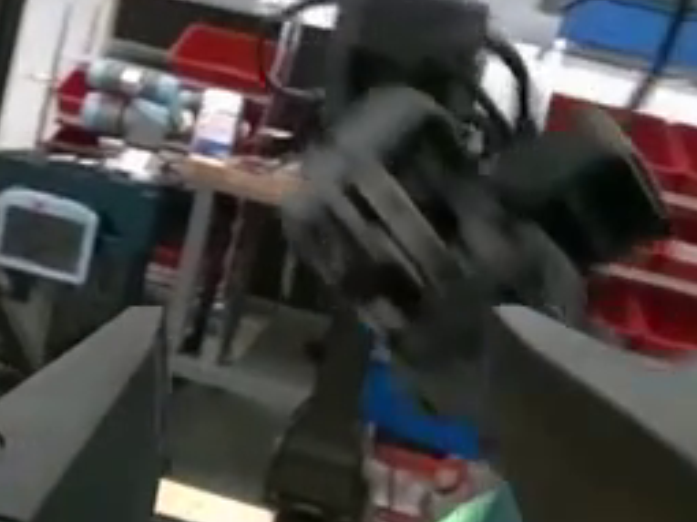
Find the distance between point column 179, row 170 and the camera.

8.8 ft

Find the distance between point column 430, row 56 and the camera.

1.1 ft

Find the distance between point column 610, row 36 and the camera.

12.0 ft

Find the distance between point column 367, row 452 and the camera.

2.5 ft

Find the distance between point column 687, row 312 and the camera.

12.2 ft

